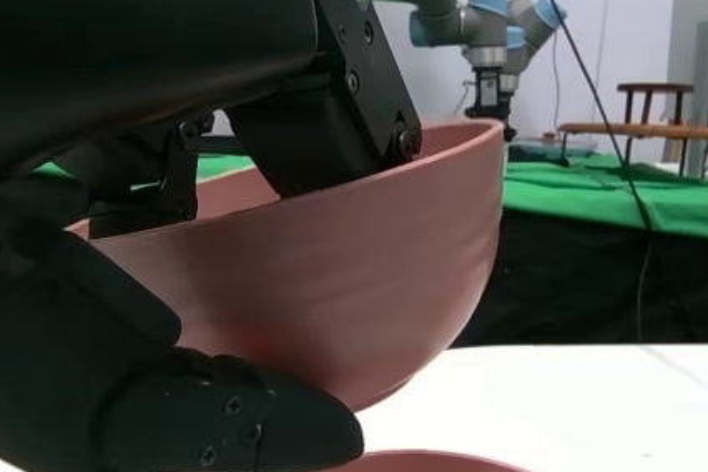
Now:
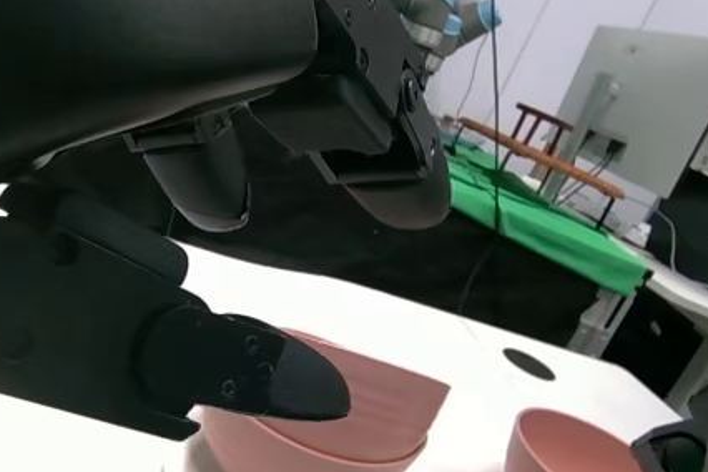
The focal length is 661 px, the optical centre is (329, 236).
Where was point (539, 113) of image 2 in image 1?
[647, 86]
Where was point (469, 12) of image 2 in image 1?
[528, 18]
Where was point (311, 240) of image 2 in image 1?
hidden
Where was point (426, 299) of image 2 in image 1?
[596, 334]
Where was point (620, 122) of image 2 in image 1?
out of view
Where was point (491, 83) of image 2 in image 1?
[581, 79]
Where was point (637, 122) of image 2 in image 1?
out of view
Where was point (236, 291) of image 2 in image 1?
hidden
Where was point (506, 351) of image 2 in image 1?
out of view
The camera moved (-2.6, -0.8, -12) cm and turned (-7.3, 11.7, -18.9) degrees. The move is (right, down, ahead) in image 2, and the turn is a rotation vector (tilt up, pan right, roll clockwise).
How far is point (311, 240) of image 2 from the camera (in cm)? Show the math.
Match in image 1: hidden, so can't triangulate
Estimated depth ≈ 100.7 cm
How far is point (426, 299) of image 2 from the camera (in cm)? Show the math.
Match in image 1: (596, 334)
Lens distortion: small
With the camera's turn undone = (596, 334) rotated by (7.3, -11.7, 18.9) degrees = (419, 302)
Parallax in x = 419 - 426 = -7 px, too small to triangulate
Estimated depth ≈ 108.7 cm
